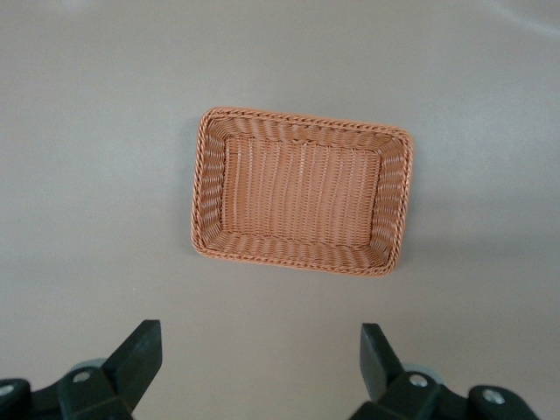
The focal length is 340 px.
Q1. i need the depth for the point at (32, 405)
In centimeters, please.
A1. 10.0 centimeters

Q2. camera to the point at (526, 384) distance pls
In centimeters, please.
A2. 62.4 centimeters

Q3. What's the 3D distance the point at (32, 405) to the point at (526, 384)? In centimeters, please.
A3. 78.6 centimeters

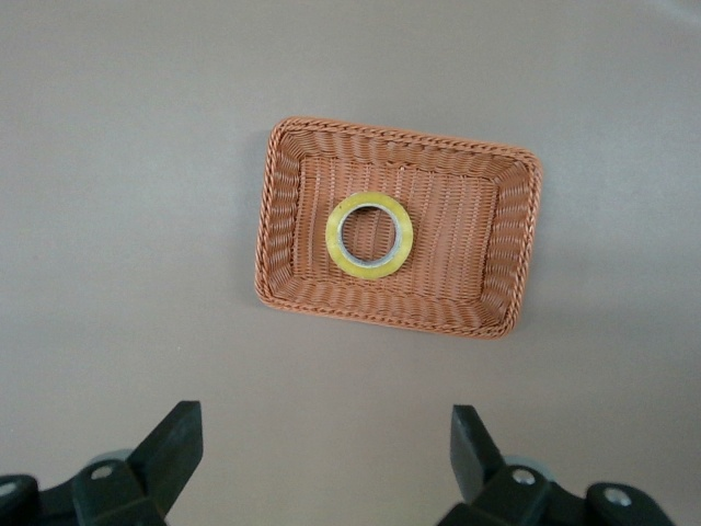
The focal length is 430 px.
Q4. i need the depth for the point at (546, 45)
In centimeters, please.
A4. 56.0 centimeters

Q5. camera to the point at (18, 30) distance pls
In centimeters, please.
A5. 58.0 centimeters

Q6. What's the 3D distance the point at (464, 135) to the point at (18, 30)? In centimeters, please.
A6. 62.8 centimeters

